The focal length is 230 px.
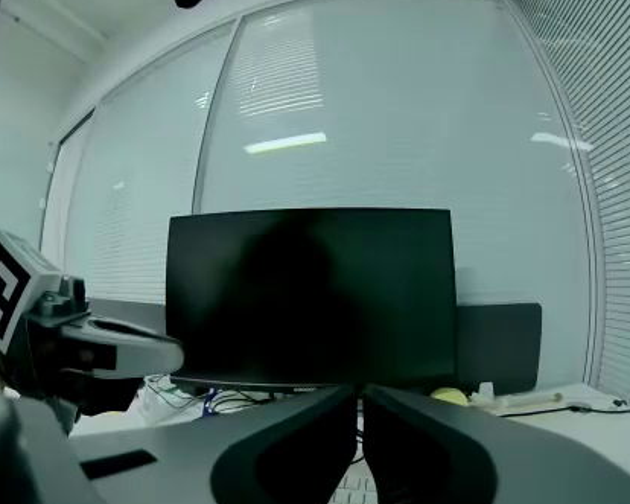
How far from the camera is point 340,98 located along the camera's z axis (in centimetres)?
67.4

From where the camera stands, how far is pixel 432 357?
0.38 m

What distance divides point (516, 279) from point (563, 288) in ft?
0.53

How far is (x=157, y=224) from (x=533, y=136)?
1302mm

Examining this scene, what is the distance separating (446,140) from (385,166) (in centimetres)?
19.5

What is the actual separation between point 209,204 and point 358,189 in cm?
49.3

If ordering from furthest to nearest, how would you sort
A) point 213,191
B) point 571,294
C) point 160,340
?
point 213,191 > point 571,294 > point 160,340

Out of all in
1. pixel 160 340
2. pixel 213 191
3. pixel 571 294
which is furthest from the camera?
pixel 213 191

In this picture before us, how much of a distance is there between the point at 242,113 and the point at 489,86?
83.9cm

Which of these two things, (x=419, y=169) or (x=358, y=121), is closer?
(x=419, y=169)

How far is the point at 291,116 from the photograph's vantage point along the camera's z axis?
0.72 metres

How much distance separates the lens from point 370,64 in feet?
2.18

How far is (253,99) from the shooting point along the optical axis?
30.68 inches

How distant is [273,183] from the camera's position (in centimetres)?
69.9

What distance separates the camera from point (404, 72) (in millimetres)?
624

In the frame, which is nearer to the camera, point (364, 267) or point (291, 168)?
point (364, 267)

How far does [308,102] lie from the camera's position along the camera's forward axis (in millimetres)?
707

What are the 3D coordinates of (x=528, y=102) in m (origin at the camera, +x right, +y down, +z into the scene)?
(0.653, -0.517, 0.485)

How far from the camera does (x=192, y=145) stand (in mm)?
826

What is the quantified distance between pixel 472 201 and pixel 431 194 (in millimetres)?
114

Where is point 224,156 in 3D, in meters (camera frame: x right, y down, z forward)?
(-0.317, -0.329, 0.777)

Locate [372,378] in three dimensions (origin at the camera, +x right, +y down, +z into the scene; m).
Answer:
(0.102, 0.241, 0.389)

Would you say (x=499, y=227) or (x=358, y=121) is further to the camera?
(x=358, y=121)
